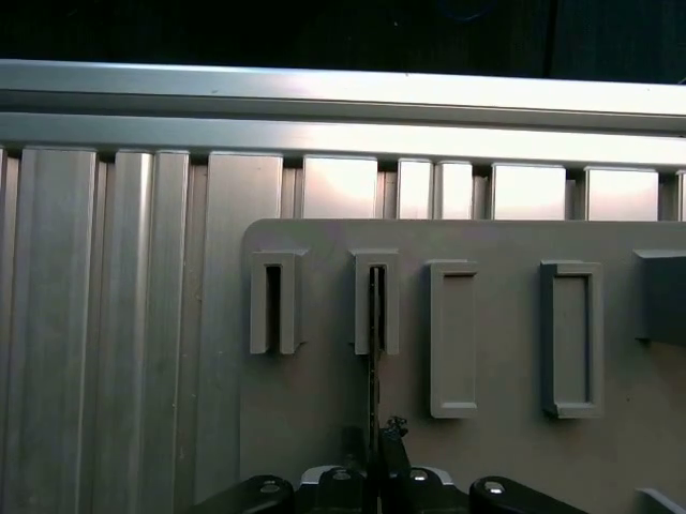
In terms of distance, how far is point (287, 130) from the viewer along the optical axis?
0.580 feet

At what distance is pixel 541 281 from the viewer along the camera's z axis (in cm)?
16.9

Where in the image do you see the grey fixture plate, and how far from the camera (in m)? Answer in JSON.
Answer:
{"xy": [504, 450], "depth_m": 0.169}

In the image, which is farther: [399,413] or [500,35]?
[500,35]

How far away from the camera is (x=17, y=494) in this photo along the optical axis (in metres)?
0.17

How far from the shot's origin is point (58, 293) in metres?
0.17

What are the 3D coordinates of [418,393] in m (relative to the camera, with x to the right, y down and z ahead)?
(0.031, 0.052, 0.169)

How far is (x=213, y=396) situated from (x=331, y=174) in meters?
0.10

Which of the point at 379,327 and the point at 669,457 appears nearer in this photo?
the point at 379,327

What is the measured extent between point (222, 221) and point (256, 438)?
8.9 cm

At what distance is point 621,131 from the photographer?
17.9 cm

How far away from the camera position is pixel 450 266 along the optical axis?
0.523ft

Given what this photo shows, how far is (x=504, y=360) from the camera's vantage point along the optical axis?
0.17 metres

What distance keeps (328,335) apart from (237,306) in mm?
39

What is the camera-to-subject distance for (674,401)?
0.557 ft

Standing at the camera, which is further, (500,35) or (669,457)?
(500,35)

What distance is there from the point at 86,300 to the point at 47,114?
0.264 ft

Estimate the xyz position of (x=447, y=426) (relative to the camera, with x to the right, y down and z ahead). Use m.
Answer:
(0.042, 0.066, 0.169)
